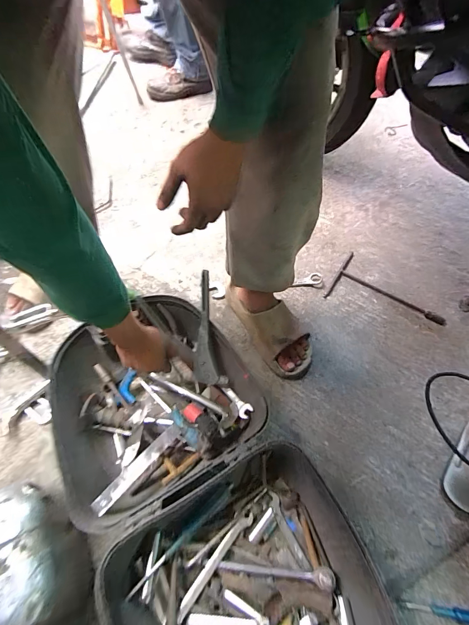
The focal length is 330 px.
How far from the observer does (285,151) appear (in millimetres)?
439

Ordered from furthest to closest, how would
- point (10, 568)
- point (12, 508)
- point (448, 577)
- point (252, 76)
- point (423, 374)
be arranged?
1. point (423, 374)
2. point (448, 577)
3. point (12, 508)
4. point (10, 568)
5. point (252, 76)

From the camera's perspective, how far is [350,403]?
0.752 meters

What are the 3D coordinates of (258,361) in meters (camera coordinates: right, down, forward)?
(0.060, 0.122, 0.822)

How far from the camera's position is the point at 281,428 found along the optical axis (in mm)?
717

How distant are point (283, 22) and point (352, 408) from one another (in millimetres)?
690

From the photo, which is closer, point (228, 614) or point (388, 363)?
point (228, 614)

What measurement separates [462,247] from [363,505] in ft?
2.611

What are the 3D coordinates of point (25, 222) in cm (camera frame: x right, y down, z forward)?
(-19.4, -8.4, 30.8)

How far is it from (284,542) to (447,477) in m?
0.354

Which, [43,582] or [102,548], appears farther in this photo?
[102,548]

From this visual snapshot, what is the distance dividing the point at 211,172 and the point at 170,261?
0.603 meters

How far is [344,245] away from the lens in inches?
39.49

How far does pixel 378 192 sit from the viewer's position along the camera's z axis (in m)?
1.116

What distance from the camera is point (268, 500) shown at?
0.620 m

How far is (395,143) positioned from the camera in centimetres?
126.6

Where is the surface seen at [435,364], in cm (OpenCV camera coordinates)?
(48.4, 12.6, 80.1)

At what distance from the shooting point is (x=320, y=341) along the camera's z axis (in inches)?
32.69

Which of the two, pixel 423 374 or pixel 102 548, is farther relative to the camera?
pixel 423 374

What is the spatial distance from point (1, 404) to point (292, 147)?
78.5cm

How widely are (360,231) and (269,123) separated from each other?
703 mm

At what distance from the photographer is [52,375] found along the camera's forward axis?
0.637 meters

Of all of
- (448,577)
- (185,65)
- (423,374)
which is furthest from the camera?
(185,65)
